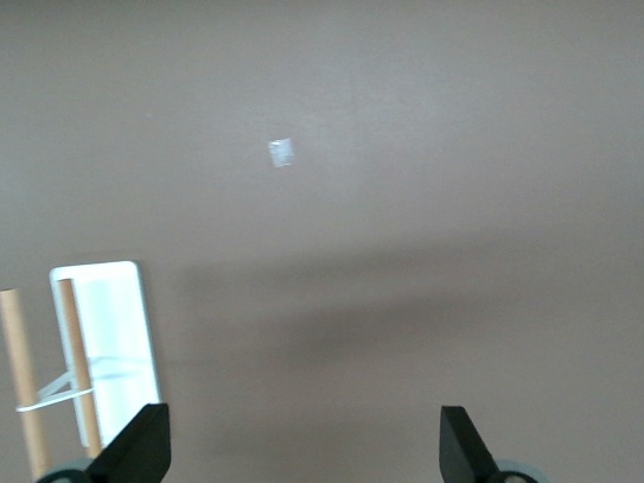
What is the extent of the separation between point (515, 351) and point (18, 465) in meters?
0.658

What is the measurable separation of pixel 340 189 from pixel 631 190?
33.6cm

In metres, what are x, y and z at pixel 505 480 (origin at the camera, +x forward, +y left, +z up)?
(0.105, -0.043, -0.056)

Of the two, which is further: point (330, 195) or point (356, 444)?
point (356, 444)

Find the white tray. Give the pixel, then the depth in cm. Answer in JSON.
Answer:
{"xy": [114, 344], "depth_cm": 57.6}

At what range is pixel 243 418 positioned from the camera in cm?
58.6

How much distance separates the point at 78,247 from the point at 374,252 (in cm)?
35.8

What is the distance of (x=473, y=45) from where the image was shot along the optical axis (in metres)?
0.503

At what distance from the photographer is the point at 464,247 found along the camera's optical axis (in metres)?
0.538

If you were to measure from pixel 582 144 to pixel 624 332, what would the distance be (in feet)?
0.768

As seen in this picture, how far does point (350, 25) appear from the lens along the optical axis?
20.00 inches

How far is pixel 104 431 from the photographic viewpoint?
1.952 ft

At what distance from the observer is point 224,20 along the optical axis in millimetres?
515

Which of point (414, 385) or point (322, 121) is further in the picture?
point (414, 385)

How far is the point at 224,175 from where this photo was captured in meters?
0.541

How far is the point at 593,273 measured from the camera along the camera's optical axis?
20.99 inches

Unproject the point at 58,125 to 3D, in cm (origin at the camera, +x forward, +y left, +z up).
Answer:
(54.3, 30.8, 13.6)
